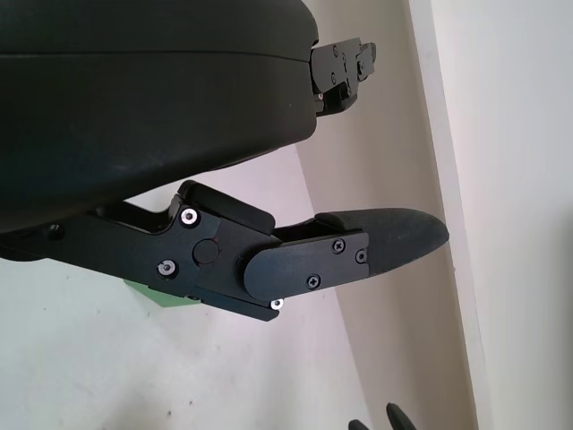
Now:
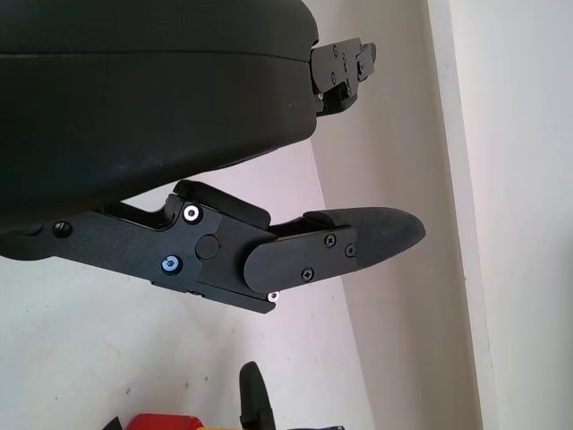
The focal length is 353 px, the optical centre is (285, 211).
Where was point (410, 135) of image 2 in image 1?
[394, 130]
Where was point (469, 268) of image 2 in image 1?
[459, 261]
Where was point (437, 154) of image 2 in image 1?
[422, 148]
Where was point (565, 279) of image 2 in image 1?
[554, 268]
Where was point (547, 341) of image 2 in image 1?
[538, 329]
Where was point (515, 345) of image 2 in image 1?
[506, 335]
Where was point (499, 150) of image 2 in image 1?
[484, 141]
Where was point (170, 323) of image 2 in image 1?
[148, 352]
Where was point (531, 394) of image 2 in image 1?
[523, 381]
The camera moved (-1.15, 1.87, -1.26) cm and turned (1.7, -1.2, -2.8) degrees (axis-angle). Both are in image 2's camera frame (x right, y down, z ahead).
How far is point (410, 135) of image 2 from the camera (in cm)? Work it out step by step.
Same point in image 1: (394, 130)
Lens distortion: small
Without the rotation = (394, 130) rotated by (-1.7, 1.2, 2.8) degrees = (405, 146)
Parallax in y = 146 - 135 = 11 px
Pixels from centre = 146 - 211 = -65 px
Depth = (focal length * move down - pixels from centre * move ahead) / parallax = (353 * 1.87 - (-65) * (-1.26)) / 11 = (660.11 - 81.9) / 11 = 578.21 / 11 = 52.6 cm
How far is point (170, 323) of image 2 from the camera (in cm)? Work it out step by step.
Same point in image 1: (148, 352)
Lens distortion: small
Without the rotation = (148, 352) rotated by (-1.7, 1.2, 2.8) degrees = (148, 356)
Parallax in y = 356 - 323 = 33 px
Pixels from centre = 356 - 211 = 145 px
Depth = (focal length * move down - pixels from centre * move ahead) / parallax = (353 * 1.87 - 145 * (-1.26)) / 33 = (660.11 - (-182.7)) / 33 = 842.81 / 33 = 25.5 cm
